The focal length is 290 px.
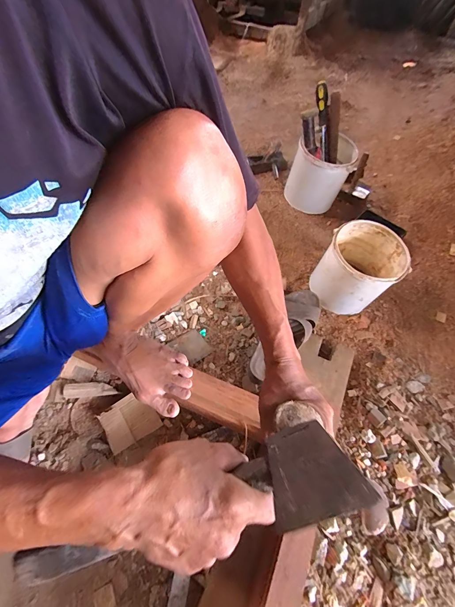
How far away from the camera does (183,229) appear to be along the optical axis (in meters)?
0.242

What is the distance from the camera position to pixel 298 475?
0.797 ft

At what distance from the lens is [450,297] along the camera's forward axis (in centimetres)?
83.6

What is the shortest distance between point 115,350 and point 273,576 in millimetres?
391

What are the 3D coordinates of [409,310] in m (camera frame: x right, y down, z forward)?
(0.519, 0.019, 0.827)

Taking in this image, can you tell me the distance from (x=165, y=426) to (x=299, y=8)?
2251mm

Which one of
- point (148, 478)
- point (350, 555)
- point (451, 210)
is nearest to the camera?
point (148, 478)

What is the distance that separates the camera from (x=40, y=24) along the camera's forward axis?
156 millimetres

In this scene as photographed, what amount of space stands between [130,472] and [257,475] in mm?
113

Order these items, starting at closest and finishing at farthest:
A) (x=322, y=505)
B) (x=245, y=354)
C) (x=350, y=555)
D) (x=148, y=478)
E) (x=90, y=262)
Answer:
(x=322, y=505) → (x=148, y=478) → (x=90, y=262) → (x=350, y=555) → (x=245, y=354)

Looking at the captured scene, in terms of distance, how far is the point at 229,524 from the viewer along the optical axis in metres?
0.228

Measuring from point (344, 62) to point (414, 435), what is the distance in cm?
211.5

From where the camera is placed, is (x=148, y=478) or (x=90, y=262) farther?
(x=90, y=262)

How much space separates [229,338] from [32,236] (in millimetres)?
567

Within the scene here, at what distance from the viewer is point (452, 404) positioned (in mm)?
688

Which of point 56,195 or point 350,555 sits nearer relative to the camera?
point 56,195

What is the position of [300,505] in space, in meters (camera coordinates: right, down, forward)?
(0.054, 0.149, 0.214)

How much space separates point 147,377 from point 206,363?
21.7cm

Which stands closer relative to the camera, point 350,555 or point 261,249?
point 261,249

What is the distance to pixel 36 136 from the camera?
0.603 feet

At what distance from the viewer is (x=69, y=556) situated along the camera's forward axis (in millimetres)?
269

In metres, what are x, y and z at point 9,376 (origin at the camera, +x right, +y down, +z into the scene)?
(-0.300, 0.101, 0.401)

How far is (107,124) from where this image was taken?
8.72 inches
